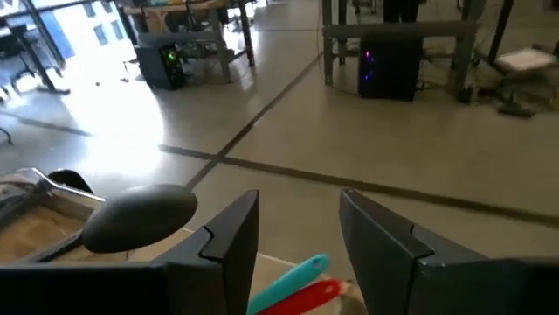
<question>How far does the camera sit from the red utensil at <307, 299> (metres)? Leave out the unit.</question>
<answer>0.22</answer>
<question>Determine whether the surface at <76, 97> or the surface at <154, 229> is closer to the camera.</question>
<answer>surface at <154, 229></answer>
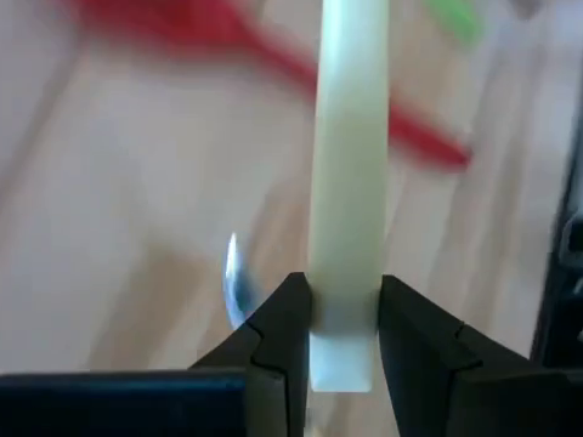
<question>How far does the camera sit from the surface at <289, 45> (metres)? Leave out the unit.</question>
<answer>0.22</answer>
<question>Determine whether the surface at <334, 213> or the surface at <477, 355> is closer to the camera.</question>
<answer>surface at <477, 355></answer>
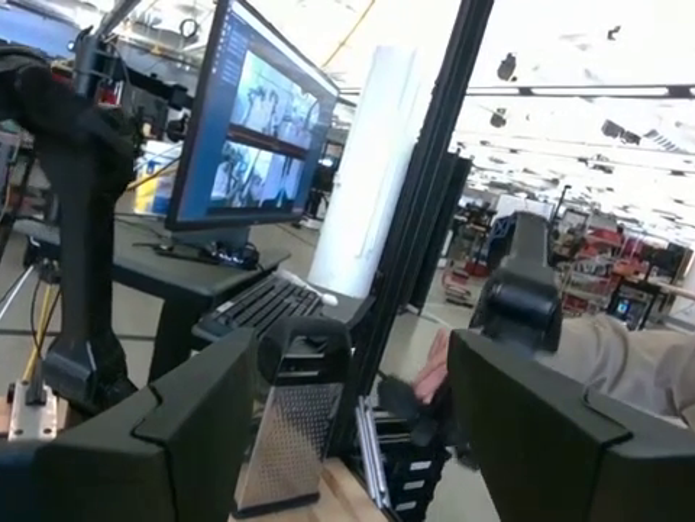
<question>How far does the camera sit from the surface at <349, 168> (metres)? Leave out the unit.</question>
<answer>3.63</answer>
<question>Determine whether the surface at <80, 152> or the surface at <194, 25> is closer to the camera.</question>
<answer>surface at <80, 152></answer>
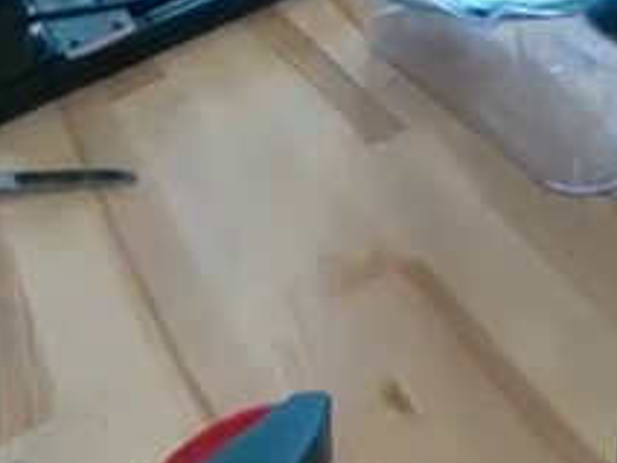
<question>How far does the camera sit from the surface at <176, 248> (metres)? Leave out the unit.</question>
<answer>0.50</answer>
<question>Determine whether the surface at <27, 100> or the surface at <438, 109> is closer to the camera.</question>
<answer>surface at <438, 109></answer>
